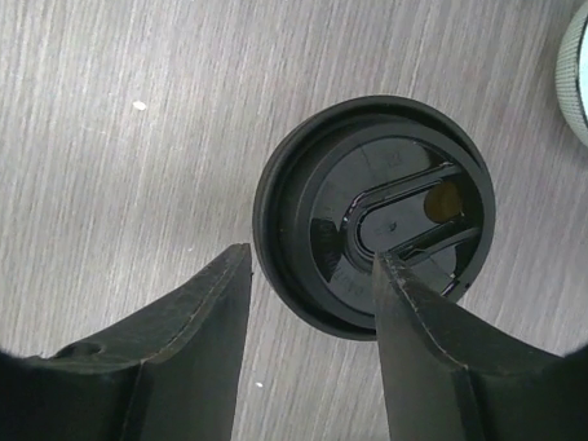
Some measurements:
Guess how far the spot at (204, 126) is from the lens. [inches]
Its depth is about 10.8 inches.

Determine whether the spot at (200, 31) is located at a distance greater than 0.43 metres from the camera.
no

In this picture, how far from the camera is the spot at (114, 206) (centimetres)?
It's about 27.7 centimetres away.

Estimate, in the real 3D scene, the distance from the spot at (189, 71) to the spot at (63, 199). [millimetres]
Best guess: 95 millimetres.

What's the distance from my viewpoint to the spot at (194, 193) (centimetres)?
About 28.1 centimetres from the camera.

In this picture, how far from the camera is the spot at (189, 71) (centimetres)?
26.8 centimetres or so.

